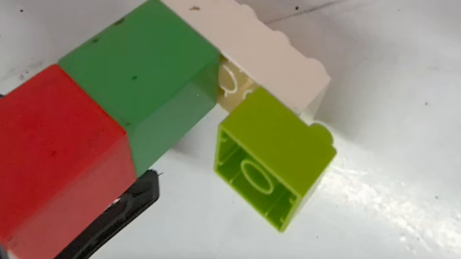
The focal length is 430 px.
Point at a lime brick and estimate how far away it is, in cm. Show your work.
Position in the image: (275, 154)
Edges: (221, 124), (314, 187)
Size in pixels = sqrt((314 - 221)^2 + (187 - 124)^2) = 112 px
Actual size ≈ 3.2 cm
Distance from the camera = focal length * actual size / size in pixels = 430 * 3.2 / 112 = 12.3 cm
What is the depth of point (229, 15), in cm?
14.8
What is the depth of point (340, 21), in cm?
15.4
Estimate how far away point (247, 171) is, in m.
0.14
